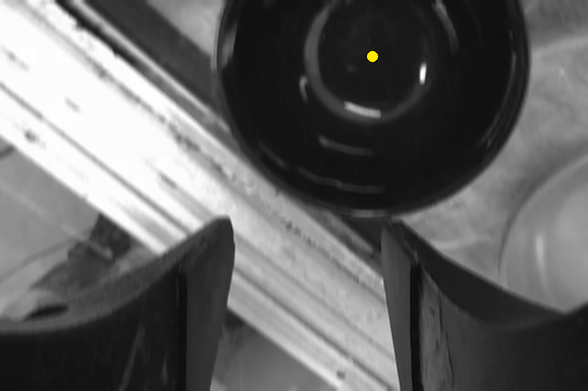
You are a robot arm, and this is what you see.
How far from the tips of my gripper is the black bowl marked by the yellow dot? 9.3cm
